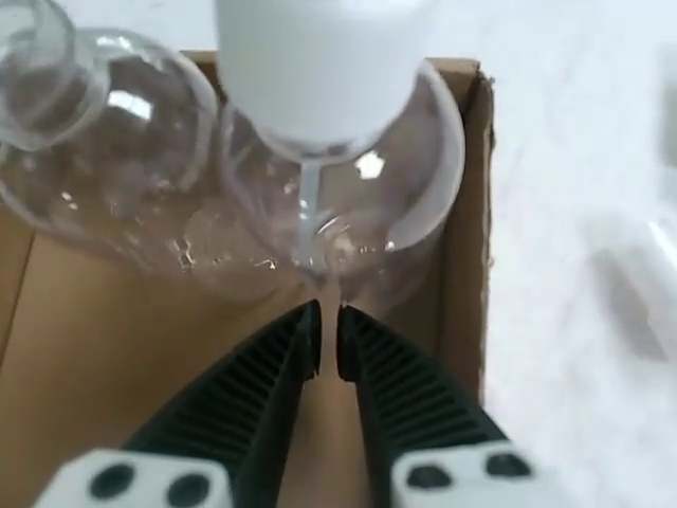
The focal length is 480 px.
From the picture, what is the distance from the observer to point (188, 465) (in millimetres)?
75

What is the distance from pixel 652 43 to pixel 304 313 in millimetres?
167

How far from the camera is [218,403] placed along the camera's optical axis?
9.5 cm

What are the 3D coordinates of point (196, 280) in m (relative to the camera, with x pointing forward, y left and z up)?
(0.169, 0.054, -0.009)

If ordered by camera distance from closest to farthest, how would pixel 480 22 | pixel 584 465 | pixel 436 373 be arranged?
pixel 436 373
pixel 584 465
pixel 480 22

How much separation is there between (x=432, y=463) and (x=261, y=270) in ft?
0.347

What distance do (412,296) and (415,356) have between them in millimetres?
50

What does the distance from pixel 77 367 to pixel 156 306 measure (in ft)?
0.109

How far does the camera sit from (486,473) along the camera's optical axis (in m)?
0.075

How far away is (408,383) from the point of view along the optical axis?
0.336ft

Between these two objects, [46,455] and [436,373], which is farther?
[46,455]

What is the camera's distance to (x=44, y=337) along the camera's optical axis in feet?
0.553

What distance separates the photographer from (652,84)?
0.176 metres

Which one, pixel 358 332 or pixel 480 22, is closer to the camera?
pixel 358 332

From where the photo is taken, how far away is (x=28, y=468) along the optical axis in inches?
6.22

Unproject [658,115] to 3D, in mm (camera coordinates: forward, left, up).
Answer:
(172, -112, 50)

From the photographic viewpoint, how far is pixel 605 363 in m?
0.153

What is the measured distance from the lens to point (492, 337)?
0.158 metres

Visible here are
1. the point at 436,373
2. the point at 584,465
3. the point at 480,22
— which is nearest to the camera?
the point at 436,373

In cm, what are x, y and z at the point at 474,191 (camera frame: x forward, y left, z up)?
(12.6, -3.4, 1.7)

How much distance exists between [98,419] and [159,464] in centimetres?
10.4

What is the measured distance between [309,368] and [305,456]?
0.040 m
